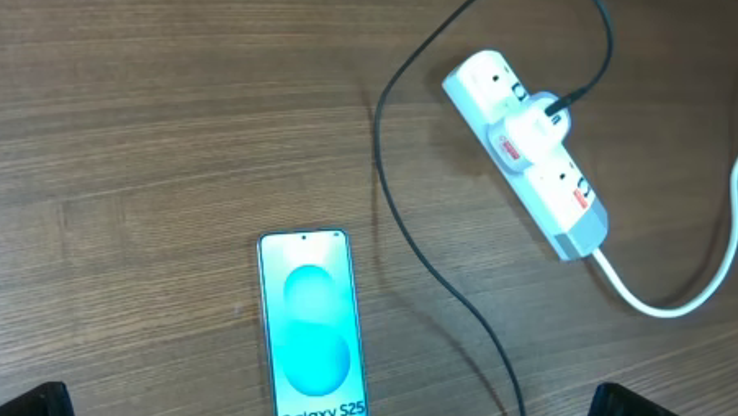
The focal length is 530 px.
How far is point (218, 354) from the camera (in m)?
0.369
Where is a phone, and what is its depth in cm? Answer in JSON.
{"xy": [311, 328], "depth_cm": 38.8}
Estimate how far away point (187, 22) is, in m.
0.406
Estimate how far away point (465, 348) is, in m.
0.441
